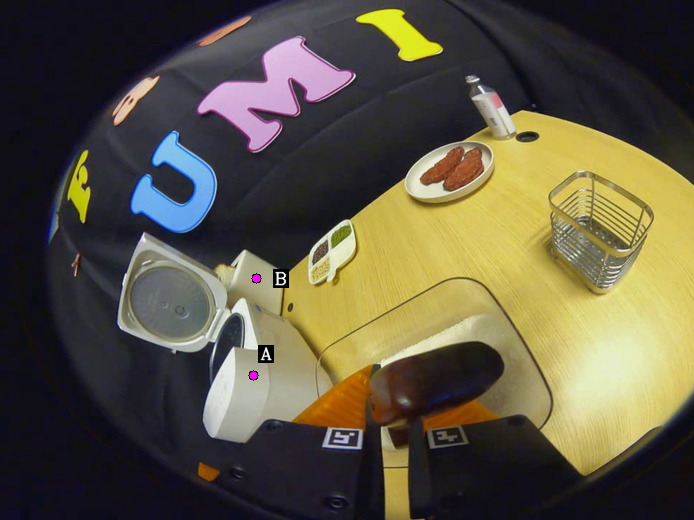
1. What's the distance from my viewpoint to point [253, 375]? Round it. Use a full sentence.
In camera coordinates, point [253, 375] has a depth of 22 cm.
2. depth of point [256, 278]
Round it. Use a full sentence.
From the viewpoint of this photo, point [256, 278] is 60 cm away.
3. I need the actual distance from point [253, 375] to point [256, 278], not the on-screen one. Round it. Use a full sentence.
The straight-line distance between point [253, 375] and point [256, 278] is 41 cm.
